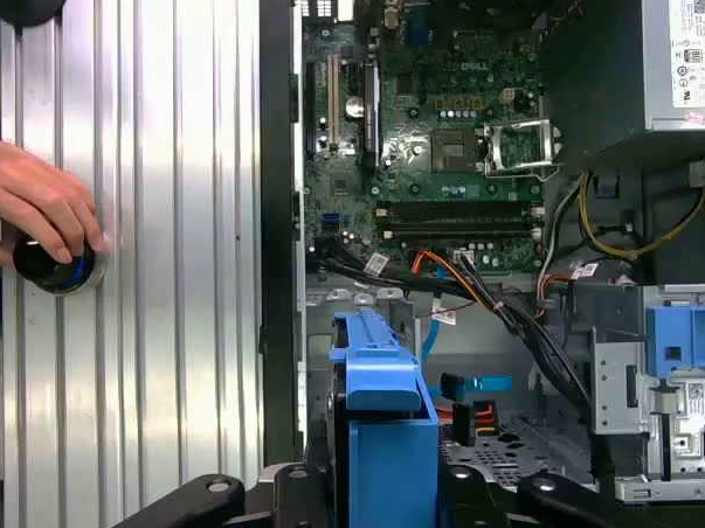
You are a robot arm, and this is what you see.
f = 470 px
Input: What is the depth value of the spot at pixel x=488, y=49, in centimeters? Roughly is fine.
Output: The camera is 46 cm from the spot at pixel x=488, y=49.
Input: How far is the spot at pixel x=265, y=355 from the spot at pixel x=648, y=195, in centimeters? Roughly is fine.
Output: Close to 42 cm.
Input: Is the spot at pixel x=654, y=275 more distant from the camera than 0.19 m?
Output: Yes
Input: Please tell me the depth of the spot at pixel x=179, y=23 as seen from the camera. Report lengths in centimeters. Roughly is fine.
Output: I'd estimate 47 cm.
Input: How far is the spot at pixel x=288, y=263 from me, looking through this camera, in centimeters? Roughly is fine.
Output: It's roughly 29 cm from the lens.
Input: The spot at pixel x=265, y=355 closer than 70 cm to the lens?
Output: Yes
